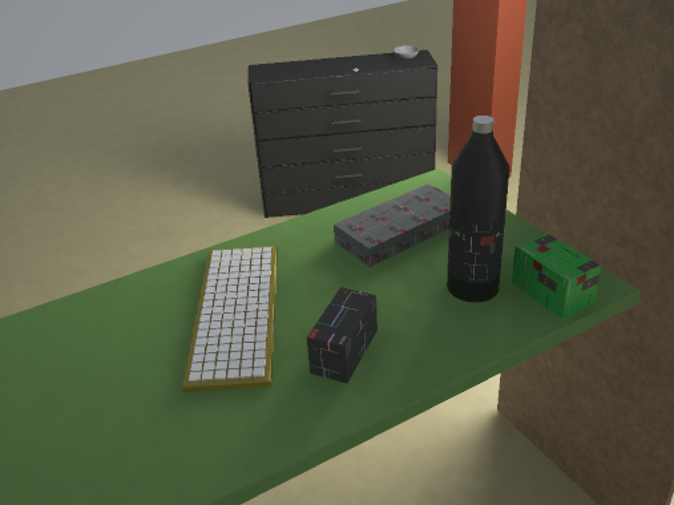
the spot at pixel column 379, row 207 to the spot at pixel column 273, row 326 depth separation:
230 mm.
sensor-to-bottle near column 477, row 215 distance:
1077 mm.
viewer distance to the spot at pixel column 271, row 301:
1180 mm.
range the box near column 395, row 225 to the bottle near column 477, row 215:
252 mm.
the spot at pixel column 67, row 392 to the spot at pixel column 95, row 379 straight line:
43 mm.
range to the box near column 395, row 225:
1305 mm.
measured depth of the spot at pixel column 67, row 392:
1045 mm.
